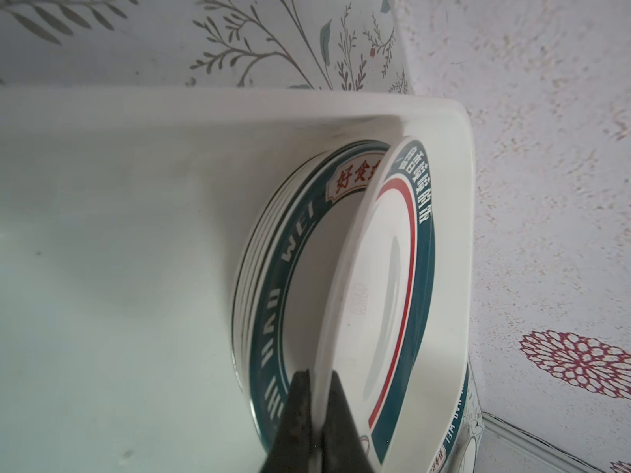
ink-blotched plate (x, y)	not in the image
